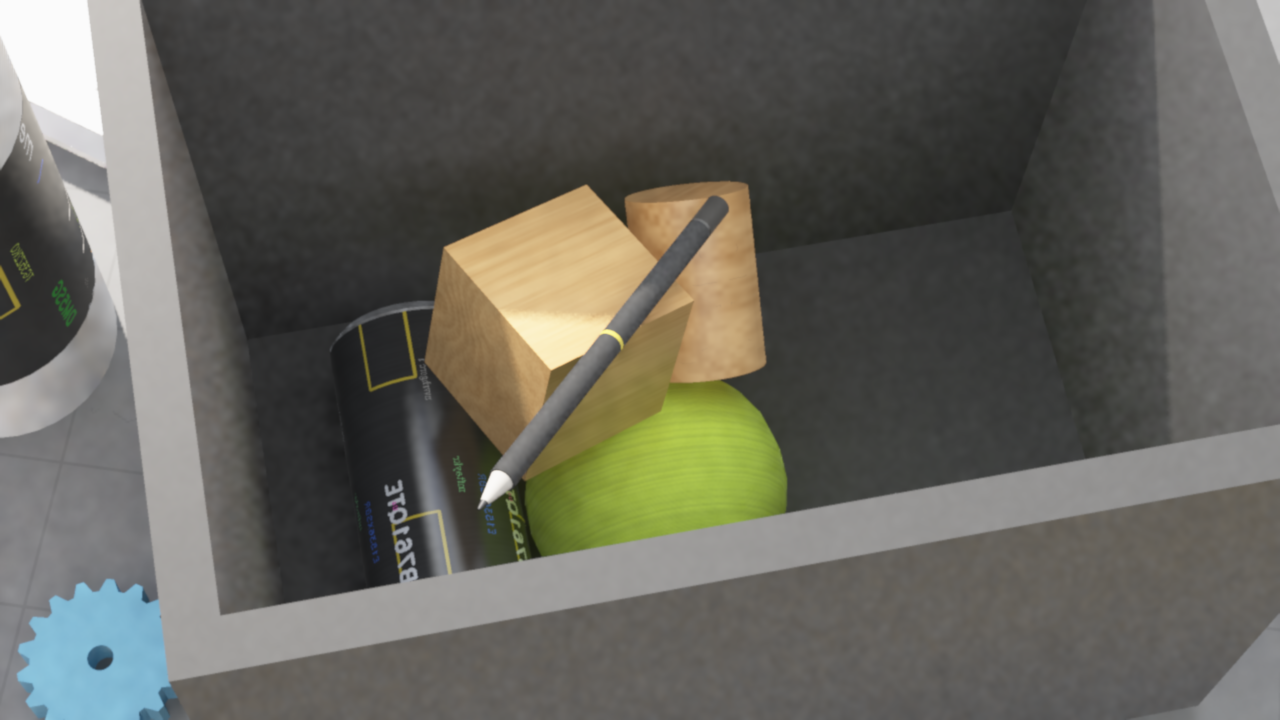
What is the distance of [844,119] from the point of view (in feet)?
2.432

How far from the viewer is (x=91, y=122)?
0.805 meters

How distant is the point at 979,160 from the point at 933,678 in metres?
0.206

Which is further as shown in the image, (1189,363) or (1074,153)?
(1074,153)

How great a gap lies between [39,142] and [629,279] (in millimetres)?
182

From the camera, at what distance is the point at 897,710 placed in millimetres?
683

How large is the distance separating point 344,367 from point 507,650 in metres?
0.217

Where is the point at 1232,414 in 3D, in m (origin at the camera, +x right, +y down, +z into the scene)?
(0.164, 0.015, 0.640)

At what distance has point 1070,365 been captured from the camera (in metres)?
0.787

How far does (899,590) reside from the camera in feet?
1.883

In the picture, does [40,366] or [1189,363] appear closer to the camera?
[1189,363]

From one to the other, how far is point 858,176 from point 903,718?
0.622 feet

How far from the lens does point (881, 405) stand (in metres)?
0.795

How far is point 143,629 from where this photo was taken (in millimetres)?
746

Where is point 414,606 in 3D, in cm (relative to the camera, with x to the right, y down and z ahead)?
(-5.2, 5.7, 53.4)

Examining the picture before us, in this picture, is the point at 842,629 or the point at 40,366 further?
the point at 40,366

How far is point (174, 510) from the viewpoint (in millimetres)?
543
